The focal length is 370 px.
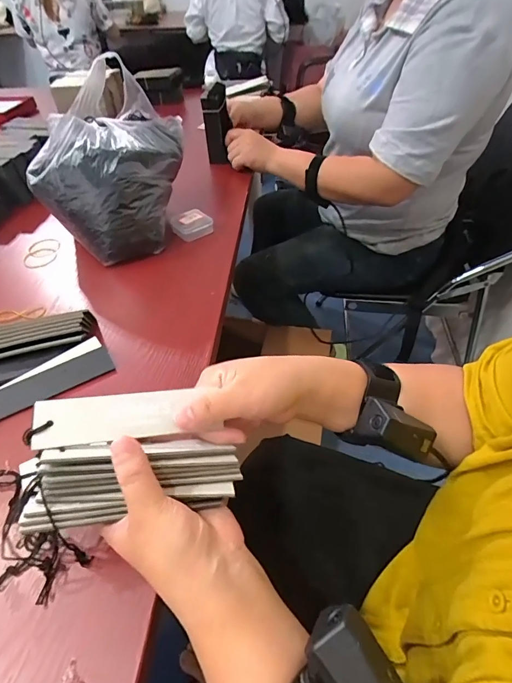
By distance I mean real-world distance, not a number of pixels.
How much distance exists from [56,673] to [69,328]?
0.994 ft

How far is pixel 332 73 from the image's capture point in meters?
0.88

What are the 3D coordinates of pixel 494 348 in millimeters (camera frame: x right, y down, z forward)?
(216, 5, 338)

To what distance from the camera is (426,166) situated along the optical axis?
656mm

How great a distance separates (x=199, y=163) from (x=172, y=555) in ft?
3.22

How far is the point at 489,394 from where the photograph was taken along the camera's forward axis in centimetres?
30.9

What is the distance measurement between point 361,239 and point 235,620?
89.2 centimetres

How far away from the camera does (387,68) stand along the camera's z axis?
0.64 m

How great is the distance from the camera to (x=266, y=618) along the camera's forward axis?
227 millimetres

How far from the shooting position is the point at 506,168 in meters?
0.90

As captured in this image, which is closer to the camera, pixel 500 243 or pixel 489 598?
pixel 489 598

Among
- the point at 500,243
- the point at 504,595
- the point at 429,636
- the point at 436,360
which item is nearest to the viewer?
the point at 504,595

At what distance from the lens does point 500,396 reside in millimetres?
295

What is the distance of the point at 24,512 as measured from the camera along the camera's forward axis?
22.8 cm

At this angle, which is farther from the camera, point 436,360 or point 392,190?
point 436,360

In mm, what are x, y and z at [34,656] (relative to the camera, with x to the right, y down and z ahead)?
(-141, 200, 239)

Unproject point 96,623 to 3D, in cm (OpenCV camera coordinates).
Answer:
(-10.8, 18.9, 25.3)

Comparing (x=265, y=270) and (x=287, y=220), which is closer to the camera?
(x=265, y=270)

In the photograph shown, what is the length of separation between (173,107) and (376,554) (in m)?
1.60

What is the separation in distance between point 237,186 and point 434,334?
1083mm

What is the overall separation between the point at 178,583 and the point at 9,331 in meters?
0.35

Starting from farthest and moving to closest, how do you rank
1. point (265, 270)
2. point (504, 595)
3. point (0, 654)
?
point (265, 270) → point (0, 654) → point (504, 595)

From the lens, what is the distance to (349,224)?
3.062 feet
